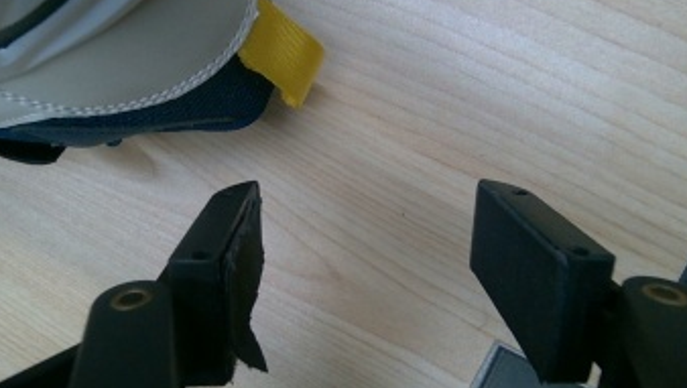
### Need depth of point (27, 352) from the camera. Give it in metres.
0.171 metres from the camera.

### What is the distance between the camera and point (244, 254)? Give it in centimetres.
I'd estimate 8.7 centimetres.

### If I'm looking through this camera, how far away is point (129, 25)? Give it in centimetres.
The camera is 8.4 centimetres from point (129, 25).

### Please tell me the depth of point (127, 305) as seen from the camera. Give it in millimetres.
Looks like 67 millimetres.

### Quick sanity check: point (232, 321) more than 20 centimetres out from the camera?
no

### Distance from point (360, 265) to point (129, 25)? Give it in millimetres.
Around 110 millimetres, point to point.

